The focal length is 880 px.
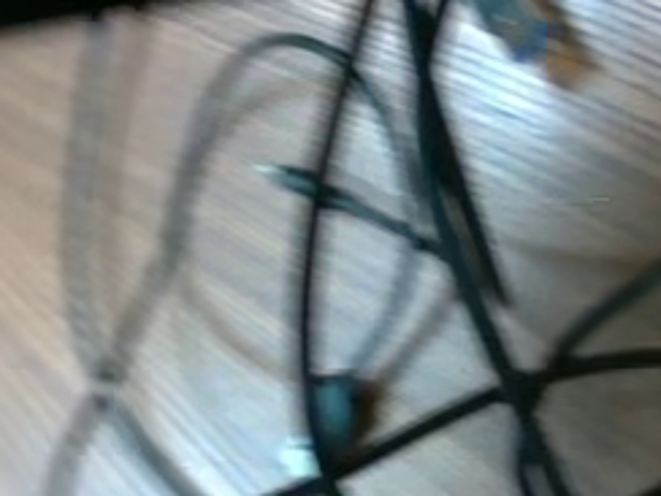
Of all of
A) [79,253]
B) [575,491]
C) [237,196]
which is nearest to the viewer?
[575,491]

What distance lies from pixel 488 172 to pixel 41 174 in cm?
18.6

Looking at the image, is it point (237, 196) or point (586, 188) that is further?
point (237, 196)

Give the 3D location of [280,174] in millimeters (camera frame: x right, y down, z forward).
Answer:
(-14, -21, 261)

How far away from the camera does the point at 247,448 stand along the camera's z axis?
0.258m

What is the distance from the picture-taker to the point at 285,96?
0.263 metres

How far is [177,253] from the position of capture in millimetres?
284

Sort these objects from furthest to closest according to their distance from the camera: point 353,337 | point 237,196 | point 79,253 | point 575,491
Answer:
point 79,253, point 237,196, point 353,337, point 575,491

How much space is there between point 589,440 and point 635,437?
0.035 feet

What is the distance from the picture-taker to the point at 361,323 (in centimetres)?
23.8

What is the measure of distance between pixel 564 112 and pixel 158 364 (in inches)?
5.96

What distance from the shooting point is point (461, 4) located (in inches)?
8.88

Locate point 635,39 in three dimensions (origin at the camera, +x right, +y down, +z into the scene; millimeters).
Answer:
(69, -47, 200)

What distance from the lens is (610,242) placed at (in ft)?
0.649

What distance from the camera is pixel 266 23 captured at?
0.271 meters

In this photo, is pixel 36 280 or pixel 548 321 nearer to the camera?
pixel 548 321

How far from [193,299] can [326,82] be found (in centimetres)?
7.9

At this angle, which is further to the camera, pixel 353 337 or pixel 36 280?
pixel 36 280

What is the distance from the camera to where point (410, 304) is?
0.229 meters

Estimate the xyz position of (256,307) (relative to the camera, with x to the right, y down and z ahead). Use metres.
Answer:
(-0.022, 0.018, 0.262)

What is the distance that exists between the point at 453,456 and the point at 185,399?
0.098 m

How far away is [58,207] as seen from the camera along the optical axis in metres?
0.325

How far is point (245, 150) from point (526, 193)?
0.095m
